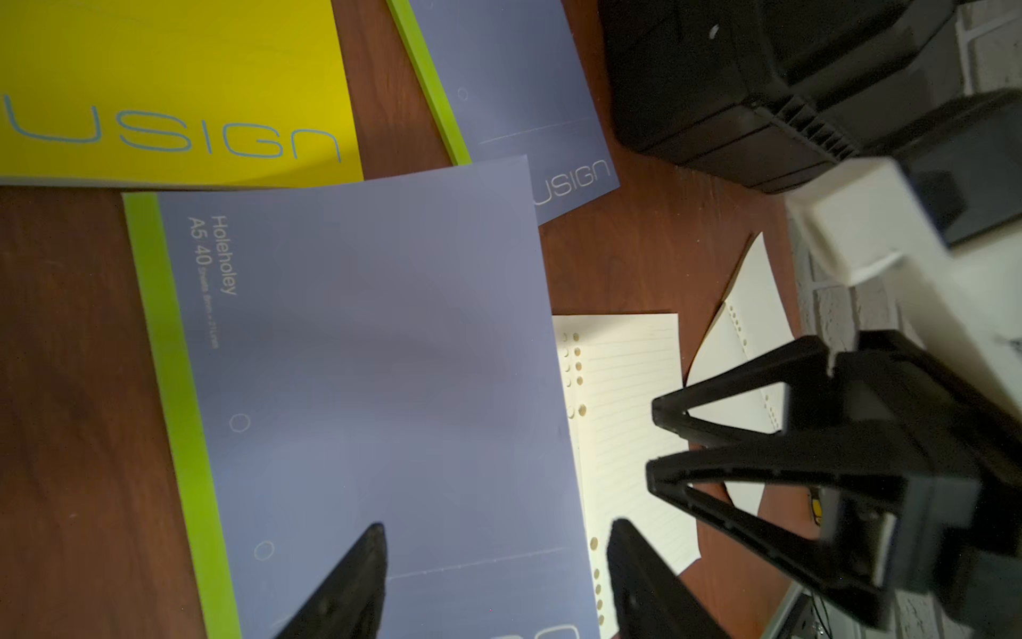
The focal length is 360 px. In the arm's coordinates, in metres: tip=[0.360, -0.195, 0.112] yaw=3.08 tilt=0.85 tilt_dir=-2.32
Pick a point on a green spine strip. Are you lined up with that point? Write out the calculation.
Green spine strip: at (166, 359)
Spot straight below the gripper: (388, 466)
Error right in the image ≈ -0.083 m
Error up in the image ≈ 0.044 m
Image right, in the arm's axes = (cos(yaw), sin(yaw)) = (cos(3.08), sin(3.08)) = (-0.998, 0.062)
Image up, in the arm's axes = (-sin(yaw), cos(yaw)) = (-0.062, -0.998)
Move = error right × image right + error up × image up = -0.083 × (-0.998, 0.062) + 0.044 × (-0.062, -0.998) = (0.080, -0.049) m
New position = tip + move = (0.360, -0.195) + (0.080, -0.049) = (0.440, -0.244) m
Length of the move = √(0.080² + (-0.049)²) = 0.094 m
Lined up (within 0.02 m)? 0.094 ≥ 0.02, so no
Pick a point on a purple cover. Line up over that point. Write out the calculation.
Purple cover: at (359, 359)
Spot straight below the gripper: (388, 466)
Error right in the image ≈ -0.016 m
Error up in the image ≈ 0.046 m
Image right, in the arm's axes = (cos(yaw), sin(yaw)) = (cos(3.08), sin(3.08)) = (-0.998, 0.062)
Image up, in the arm's axes = (-sin(yaw), cos(yaw)) = (-0.062, -0.998)
Move = error right × image right + error up × image up = -0.016 × (-0.998, 0.062) + 0.046 × (-0.062, -0.998) = (0.013, -0.047) m
New position = tip + move = (0.360, -0.195) + (0.013, -0.047) = (0.373, -0.242) m
Length of the move = √(0.013² + (-0.047)²) = 0.049 m
Lined up before the move (within 0.02 m)? 0.049 ≥ 0.02, so no
